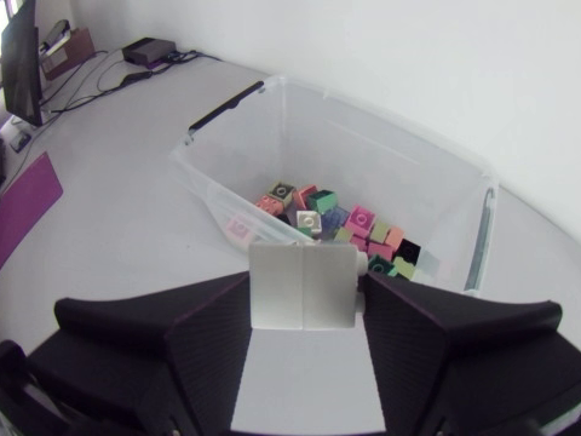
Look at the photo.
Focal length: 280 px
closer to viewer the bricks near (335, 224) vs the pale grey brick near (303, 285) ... pale grey brick
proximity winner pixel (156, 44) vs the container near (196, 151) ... container near (196, 151)
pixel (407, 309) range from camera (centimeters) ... 6
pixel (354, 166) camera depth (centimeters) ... 34
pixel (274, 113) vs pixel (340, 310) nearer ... pixel (340, 310)
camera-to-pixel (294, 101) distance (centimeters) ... 31
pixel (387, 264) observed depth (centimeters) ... 30
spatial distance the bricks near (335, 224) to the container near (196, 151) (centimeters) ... 20
